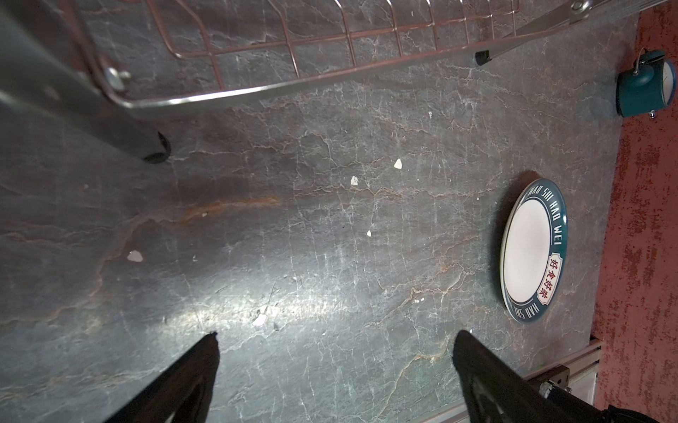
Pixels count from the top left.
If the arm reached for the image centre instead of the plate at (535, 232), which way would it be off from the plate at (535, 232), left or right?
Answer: left
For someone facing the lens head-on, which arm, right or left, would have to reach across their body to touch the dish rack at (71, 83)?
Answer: left
